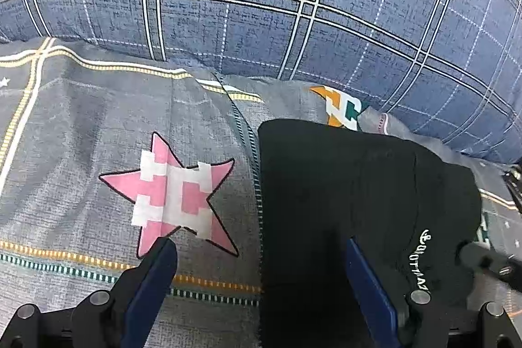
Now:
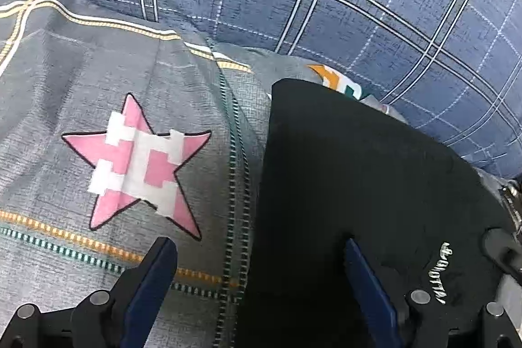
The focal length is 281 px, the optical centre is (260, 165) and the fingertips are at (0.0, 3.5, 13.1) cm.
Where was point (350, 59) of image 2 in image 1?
[347, 76]
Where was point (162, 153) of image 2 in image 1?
[193, 183]
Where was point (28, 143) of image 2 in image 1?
[67, 186]
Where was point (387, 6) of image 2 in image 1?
[375, 23]
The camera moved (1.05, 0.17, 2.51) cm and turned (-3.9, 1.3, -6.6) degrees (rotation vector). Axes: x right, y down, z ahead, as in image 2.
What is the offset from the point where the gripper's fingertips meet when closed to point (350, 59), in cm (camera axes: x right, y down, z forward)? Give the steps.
Match in image 1: (347, 76)
Lens distortion: too large to triangulate
Estimated depth ≈ 28.1 cm
Right of the camera ≈ 9.8 cm
Down from the camera ≈ -11.6 cm
Offset = (right, down, depth) − fingertips = (9.8, -11.6, 28.1) − (0.0, 3.5, 13.1) = (9.8, -15.1, 15.0) cm
Between the fingers? no
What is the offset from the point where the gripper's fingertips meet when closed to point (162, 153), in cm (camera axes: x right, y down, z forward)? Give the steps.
Match in image 1: (193, 183)
Lens distortion: too large to triangulate
Estimated depth ≈ 17.8 cm
Right of the camera ≈ -6.5 cm
Down from the camera ≈ -0.8 cm
Offset = (right, down, depth) − fingertips = (-6.5, -0.8, 17.8) − (0.0, 3.5, 13.1) = (-6.5, -4.3, 4.7) cm
Between the fingers? no
